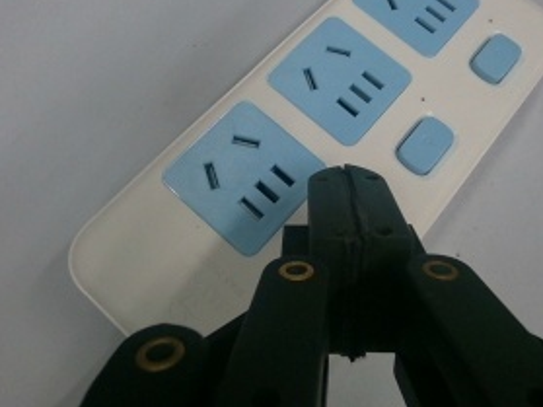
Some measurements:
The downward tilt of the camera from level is 76°.
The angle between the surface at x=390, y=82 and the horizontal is 1°.
